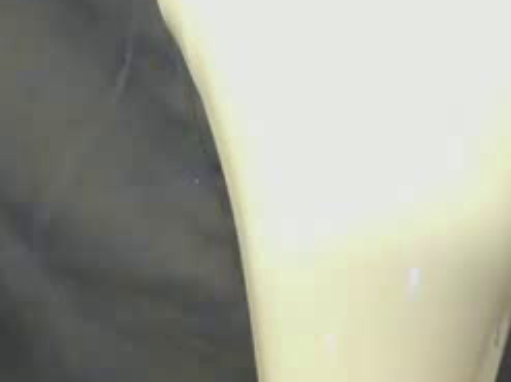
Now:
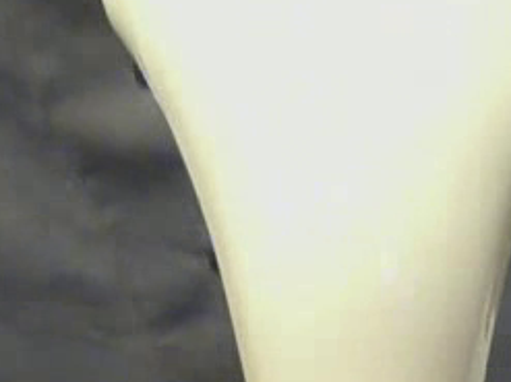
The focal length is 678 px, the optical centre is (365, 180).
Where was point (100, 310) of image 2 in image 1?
[203, 315]
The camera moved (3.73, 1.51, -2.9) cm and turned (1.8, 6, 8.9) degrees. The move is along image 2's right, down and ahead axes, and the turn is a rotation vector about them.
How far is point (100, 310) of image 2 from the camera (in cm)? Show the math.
Same point in image 1: (203, 315)
Lens distortion: too large to triangulate
Depth by eye ~ 27.9 cm
